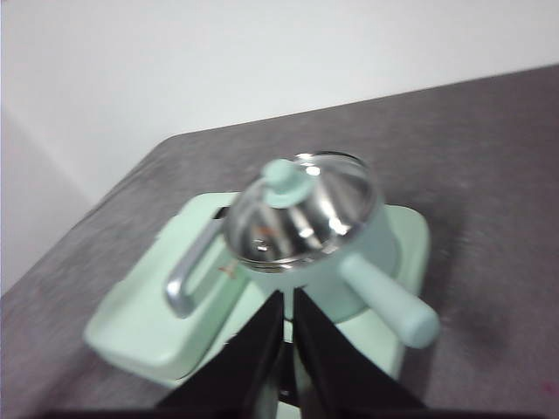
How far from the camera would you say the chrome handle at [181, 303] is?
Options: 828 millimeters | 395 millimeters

395 millimeters

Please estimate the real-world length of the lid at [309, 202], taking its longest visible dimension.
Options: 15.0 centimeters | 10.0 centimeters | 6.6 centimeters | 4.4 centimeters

15.0 centimeters

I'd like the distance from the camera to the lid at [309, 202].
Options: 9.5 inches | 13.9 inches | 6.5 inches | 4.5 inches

13.9 inches

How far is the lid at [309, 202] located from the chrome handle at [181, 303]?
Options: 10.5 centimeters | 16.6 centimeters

16.6 centimeters

